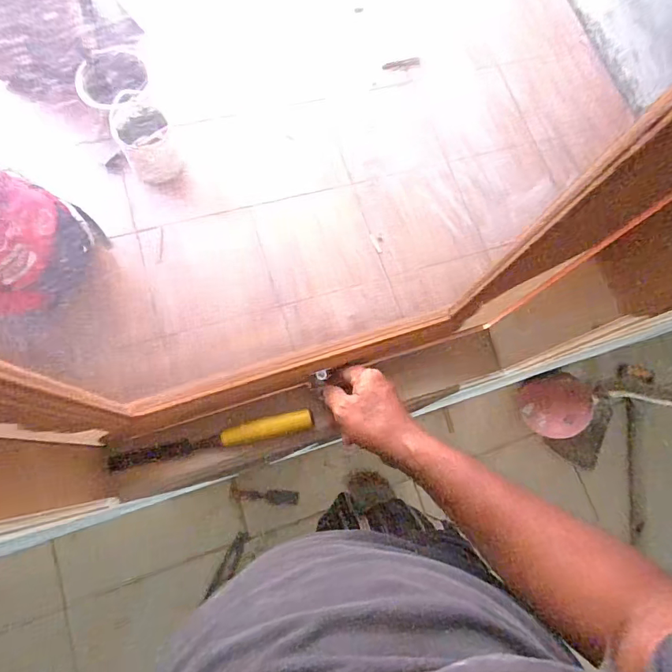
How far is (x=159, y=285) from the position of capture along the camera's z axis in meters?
1.584

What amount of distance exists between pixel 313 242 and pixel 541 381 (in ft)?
2.946

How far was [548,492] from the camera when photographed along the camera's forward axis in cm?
141.2

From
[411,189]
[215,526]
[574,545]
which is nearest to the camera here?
[574,545]

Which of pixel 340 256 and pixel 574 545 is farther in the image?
pixel 340 256

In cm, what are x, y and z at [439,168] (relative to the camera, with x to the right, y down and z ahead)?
(38.7, -63.0, 173.2)

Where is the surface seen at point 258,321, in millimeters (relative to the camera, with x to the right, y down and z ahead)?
(-260, -49, 1546)

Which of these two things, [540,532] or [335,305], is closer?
[540,532]

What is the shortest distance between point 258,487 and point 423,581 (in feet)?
3.332

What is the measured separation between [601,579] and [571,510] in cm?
119.1

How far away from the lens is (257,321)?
1546 mm

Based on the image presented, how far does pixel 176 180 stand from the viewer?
1629 millimetres

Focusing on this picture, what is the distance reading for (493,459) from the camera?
1429mm

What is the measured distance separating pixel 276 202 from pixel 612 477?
1428mm

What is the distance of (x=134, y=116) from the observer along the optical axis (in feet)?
4.876

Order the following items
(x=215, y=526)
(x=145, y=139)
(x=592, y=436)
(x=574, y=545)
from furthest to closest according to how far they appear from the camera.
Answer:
(x=145, y=139), (x=592, y=436), (x=215, y=526), (x=574, y=545)

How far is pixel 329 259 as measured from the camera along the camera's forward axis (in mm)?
1667

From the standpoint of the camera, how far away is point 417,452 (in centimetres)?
45.1

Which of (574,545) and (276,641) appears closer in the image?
(276,641)

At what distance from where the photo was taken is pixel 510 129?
187.0 cm

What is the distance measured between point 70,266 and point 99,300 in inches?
5.67

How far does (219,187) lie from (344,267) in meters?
0.550

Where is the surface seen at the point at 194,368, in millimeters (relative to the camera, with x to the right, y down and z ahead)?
(-466, 107, 1517)
